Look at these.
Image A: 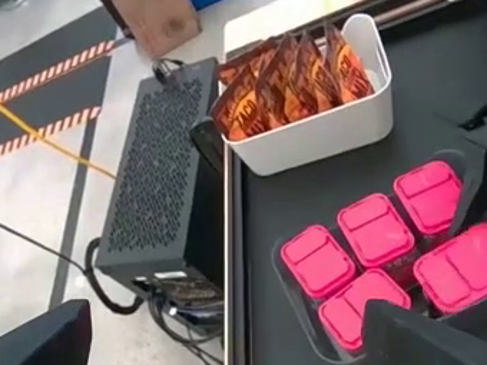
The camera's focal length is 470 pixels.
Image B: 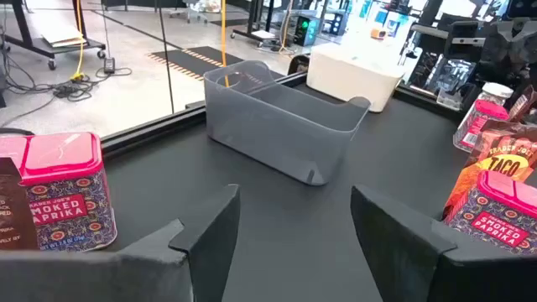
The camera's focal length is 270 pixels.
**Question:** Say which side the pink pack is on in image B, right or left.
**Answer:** Left

